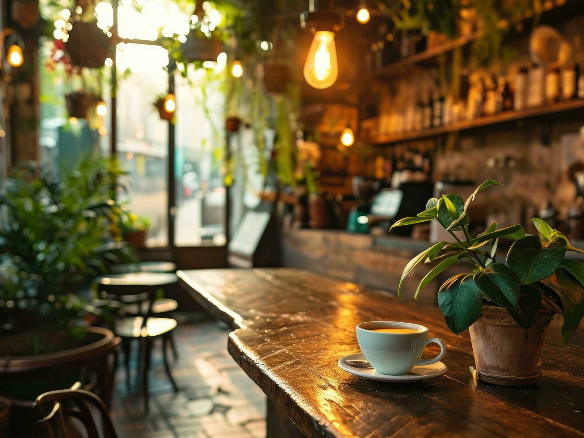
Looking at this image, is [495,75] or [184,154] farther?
[184,154]

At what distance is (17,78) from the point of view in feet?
18.2

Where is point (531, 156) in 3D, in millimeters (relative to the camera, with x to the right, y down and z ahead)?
(1766, -460, 4156)

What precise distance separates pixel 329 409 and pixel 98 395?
214cm

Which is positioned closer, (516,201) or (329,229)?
(516,201)

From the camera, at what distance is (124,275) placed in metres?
4.20

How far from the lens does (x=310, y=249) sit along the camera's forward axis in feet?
17.2

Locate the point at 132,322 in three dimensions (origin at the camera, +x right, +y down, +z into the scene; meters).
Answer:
(-1.16, 0.75, 4.14)

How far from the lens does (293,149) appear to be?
552 cm

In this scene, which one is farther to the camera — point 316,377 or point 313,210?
point 313,210

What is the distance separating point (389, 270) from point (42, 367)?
2.30 meters

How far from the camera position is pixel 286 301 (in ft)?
6.54

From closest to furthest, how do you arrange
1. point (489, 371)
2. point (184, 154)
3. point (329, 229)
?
1. point (489, 371)
2. point (329, 229)
3. point (184, 154)

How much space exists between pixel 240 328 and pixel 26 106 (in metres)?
4.93

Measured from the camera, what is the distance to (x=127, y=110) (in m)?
6.26

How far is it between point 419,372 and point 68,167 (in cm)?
282

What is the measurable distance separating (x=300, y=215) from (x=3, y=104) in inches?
107

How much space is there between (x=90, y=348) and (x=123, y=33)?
5.18ft

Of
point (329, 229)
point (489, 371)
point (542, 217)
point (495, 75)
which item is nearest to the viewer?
point (489, 371)

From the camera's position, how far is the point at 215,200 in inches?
266

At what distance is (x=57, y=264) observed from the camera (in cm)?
284

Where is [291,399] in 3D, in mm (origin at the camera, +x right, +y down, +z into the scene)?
(-1, 311, 976)

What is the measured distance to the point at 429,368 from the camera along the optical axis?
3.52ft
